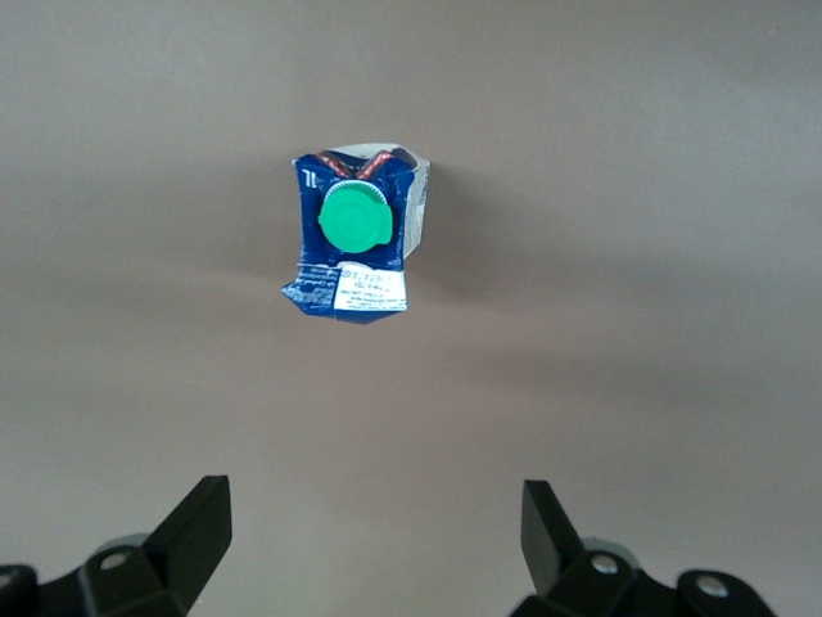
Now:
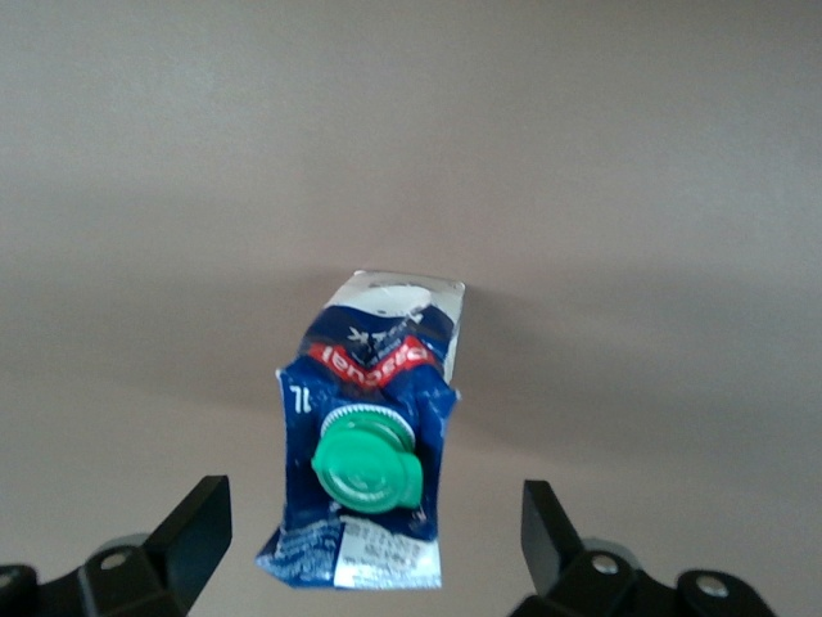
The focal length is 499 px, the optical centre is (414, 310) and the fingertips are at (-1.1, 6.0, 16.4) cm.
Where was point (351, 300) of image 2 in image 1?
[339, 148]
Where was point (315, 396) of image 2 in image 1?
[319, 179]
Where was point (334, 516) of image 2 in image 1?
[333, 264]
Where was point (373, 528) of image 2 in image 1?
[360, 270]
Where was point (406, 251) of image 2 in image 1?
[381, 133]
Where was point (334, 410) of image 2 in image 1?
[332, 186]
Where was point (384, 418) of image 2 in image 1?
[367, 187]
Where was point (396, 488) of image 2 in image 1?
[375, 228]
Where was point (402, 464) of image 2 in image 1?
[379, 211]
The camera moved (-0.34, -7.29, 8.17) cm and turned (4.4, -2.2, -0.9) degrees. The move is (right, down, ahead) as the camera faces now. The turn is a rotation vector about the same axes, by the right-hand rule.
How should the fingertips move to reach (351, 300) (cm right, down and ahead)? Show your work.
Match in image 1: (339, 148)
Lens distortion: small
Corrected for the turn = (339, 148) rotated by (-4.4, 2.2, 0.9) degrees = (362, 189)
Disparity in y = 189 - 300 = -111 px
Pixels from centre = 189 - 310 = -121 px
Depth = (focal length · move down - pixels from centre · move ahead) / disparity = (499 · (-7.29) - (-121) · 8.17) / (-111) = (-3637.71 - (-988.57)) / (-111) = -2649.14 / (-111) = 23.9 cm
Right of the camera = (x - centre x) · depth / focal length = (351 - 414) · 23.9 / 499 = -3.0 cm
Down from the camera = (y - centre y) · depth / focal length = (300 - 310) · 23.9 / 499 = -0.5 cm
Offset = (right, down, depth) - fingertips = (-3.0, -0.5, 23.9) - (-1.1, 6.0, 16.4) = (-1.9, -6.5, 7.5) cm
Between the fingers? no
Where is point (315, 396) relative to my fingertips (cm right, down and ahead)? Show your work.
Match in image 1: (319, 179)
Lens distortion: small
Corrected for the turn = (319, 179) rotated by (-4.4, 2.2, 0.9) degrees = (342, 219)
Disparity in y = 219 - 396 = -177 px
Pixels from centre = 219 - 310 = -91 px
Depth = (focal length · move down - pixels from centre · move ahead) / disparity = (499 · (-7.29) - (-91) · 8.17) / (-177) = (-3637.71 - (-743.47)) / (-177) = -2894.24 / (-177) = 16.4 cm
Right of the camera = (x - centre x) · depth / focal length = (315 - 414) · 16.4 / 499 = -3.3 cm
Down from the camera = (y - centre y) · depth / focal length = (396 - 310) · 16.4 / 499 = 2.8 cm
Offset = (right, down, depth) - fingertips = (-3.3, 2.8, 16.4) - (-1.1, 6.0, 16.4) = (-2.2, -3.2, 0.0) cm
Between the fingers? no
